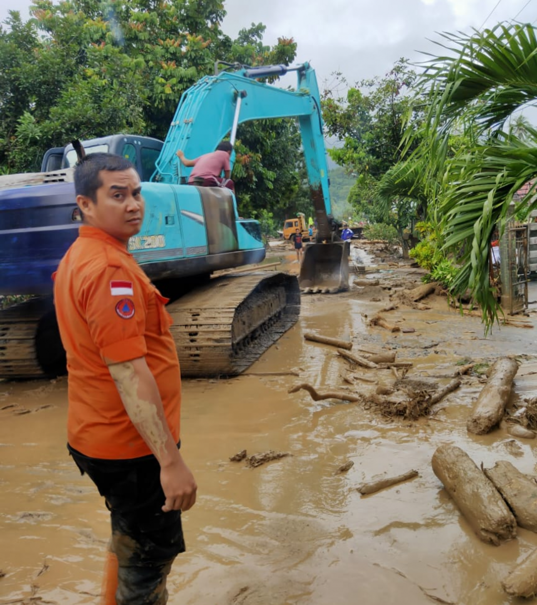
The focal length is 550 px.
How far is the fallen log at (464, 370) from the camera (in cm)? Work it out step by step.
Endpoints: (454, 373), (473, 366)
True size ≈ 20.2 cm
Size in pixels = sqrt((473 - 454)^2 + (373 - 366)^2) = 20 px
Depth = focal length * true size / size in pixels = 550 * 20.2 / 20 = 555.5 cm
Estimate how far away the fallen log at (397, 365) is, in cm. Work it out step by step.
Endpoints: (377, 364), (412, 366)
True size ≈ 36.4 cm
Size in pixels = sqrt((412 - 377)^2 + (366 - 364)^2) = 35 px
Depth = focal length * true size / size in pixels = 550 * 36.4 / 35 = 572.0 cm
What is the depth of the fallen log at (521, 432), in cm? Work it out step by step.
Endpoints: (507, 427), (535, 437)
True size ≈ 20.4 cm
Size in pixels = sqrt((535 - 507)^2 + (437 - 427)^2) = 30 px
Depth = focal length * true size / size in pixels = 550 * 20.4 / 30 = 374.0 cm
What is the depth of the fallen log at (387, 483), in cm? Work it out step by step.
Endpoints: (358, 492), (418, 474)
True size ≈ 36.7 cm
Size in pixels = sqrt((418 - 358)^2 + (492 - 474)^2) = 63 px
Depth = focal length * true size / size in pixels = 550 * 36.7 / 63 = 320.4 cm
